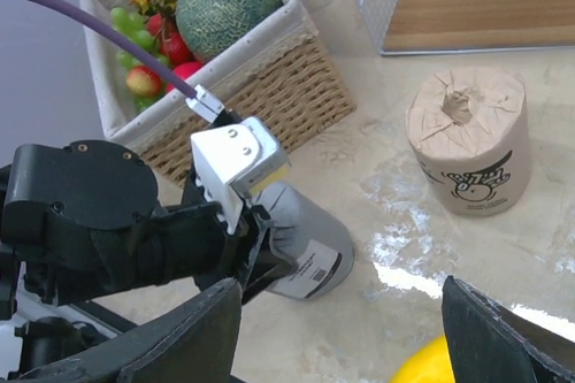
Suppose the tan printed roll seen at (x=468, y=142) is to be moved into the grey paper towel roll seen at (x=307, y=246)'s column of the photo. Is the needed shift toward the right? No
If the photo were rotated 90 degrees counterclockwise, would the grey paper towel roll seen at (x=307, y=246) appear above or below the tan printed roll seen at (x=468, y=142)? Below
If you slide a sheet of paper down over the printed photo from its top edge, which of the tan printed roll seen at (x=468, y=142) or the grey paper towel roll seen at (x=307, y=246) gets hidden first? The tan printed roll
